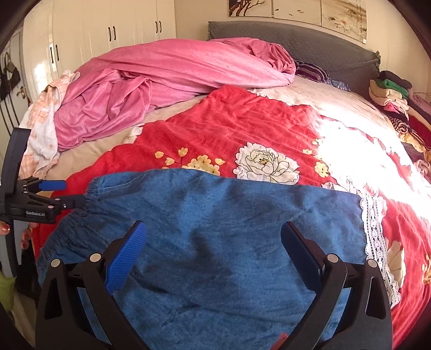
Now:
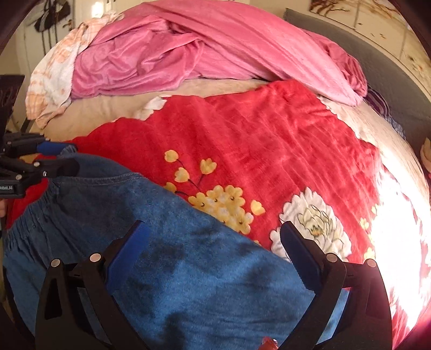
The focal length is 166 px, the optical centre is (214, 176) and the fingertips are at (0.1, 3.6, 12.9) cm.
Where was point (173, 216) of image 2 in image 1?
[176, 175]
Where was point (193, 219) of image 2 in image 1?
[187, 173]
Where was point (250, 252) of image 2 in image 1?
[223, 180]
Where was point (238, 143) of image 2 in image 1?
[197, 135]
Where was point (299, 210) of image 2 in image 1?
[246, 154]
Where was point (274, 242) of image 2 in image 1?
[237, 174]
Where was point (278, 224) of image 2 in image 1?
[236, 165]
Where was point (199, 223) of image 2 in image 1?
[191, 175]
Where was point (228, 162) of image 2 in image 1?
[194, 145]
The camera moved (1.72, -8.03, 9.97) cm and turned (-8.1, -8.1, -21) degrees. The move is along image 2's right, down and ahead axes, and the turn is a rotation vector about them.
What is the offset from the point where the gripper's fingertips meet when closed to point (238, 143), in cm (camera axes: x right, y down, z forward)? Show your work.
Same point in image 1: (197, 135)
Lens distortion: small
Corrected for the turn = (197, 135) rotated by (8.1, 8.1, 21) degrees = (241, 110)
Shift in y = 110 - 143 = -33 px
Pixels from centre = 110 - 176 = -66 px
Depth = (focal length * move down - pixels from centre * move ahead) / shift = (166 * (-8.03) - (-66) * 9.97) / (-33) = (-1332.98 - (-658.02)) / (-33) = -674.96 / (-33) = 20.5 cm
Right of the camera: about 3.1 cm
Down from the camera: about -4.2 cm
From the fingertips = (right, down, depth) - fingertips = (3.1, -4.2, 20.5) - (0.1, 3.6, 12.9) = (3.0, -7.8, 7.6) cm
Between the fingers? no
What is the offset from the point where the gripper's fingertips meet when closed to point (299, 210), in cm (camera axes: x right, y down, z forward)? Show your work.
Same point in image 1: (246, 154)
Lens distortion: large, but it has little effect on this depth
Corrected for the turn = (246, 154) rotated by (8.1, 8.1, 21) degrees = (283, 147)
Shift in y = 147 - 210 = -63 px
Pixels from centre = 147 - 176 = -29 px
Depth = (focal length * move down - pixels from centre * move ahead) / shift = (166 * (-8.03) - (-29) * 9.97) / (-63) = (-1332.98 - (-289.13)) / (-63) = -1043.85 / (-63) = 16.6 cm
Right of the camera: about 9.7 cm
Down from the camera: about 3.8 cm
From the fingertips = (right, down, depth) - fingertips = (9.7, 3.8, 16.6) - (0.1, 3.6, 12.9) = (9.6, 0.2, 3.7) cm
Between the fingers? no
